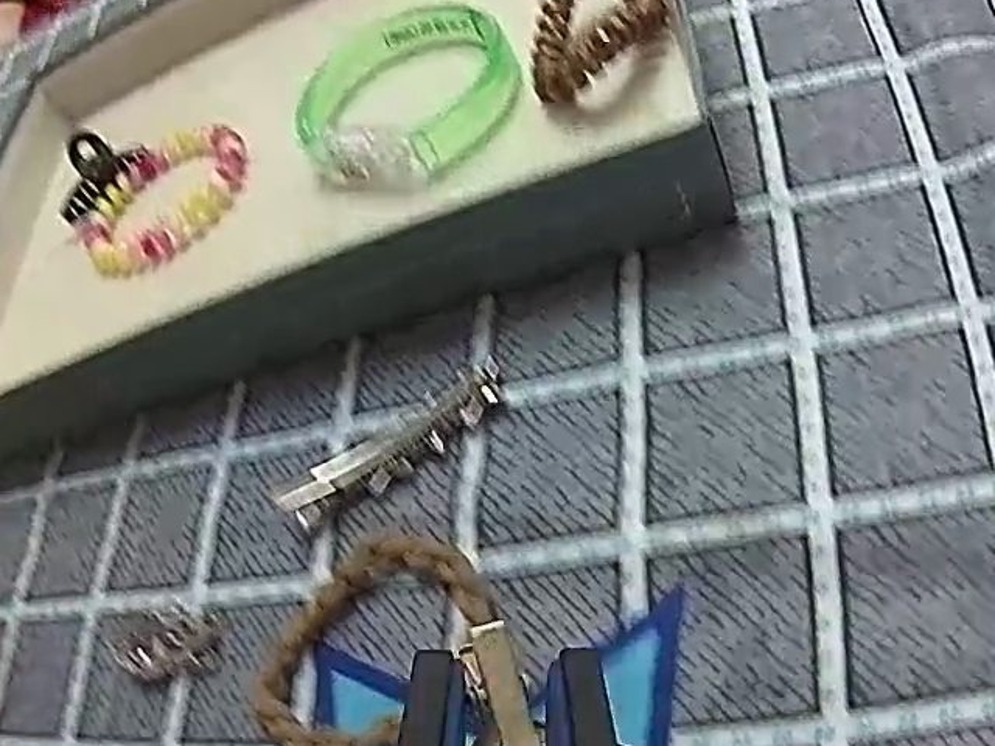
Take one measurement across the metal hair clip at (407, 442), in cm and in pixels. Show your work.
True size ≈ 6.2 cm
Opposite edges: (288, 516), (501, 385)
Size in the image = √((501 - 288)² + (516 - 385)²) = 250 px
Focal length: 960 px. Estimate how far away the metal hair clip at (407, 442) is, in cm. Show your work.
Distance from the camera = focal length × true size / size in the image = 960 × 6.2 / 250 = 23.8 cm
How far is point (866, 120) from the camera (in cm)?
22.6
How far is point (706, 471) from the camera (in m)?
0.20
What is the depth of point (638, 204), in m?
0.22
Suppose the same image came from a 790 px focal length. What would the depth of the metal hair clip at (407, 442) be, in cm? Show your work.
Distance from the camera = focal length × true size / size in the image = 790 × 6.2 / 250 = 19.6 cm
